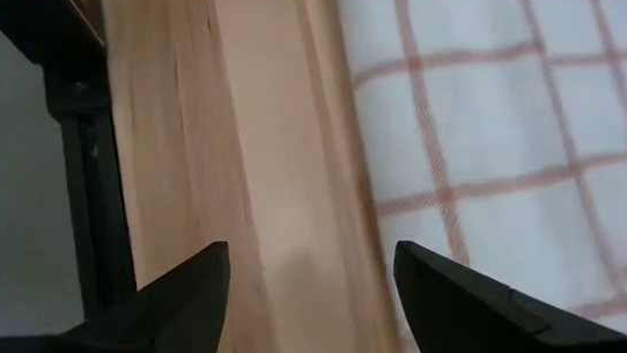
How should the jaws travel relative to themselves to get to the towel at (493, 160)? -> To get to the towel at (493, 160): 88 mm to the right, 10 mm up and 73 mm forward.
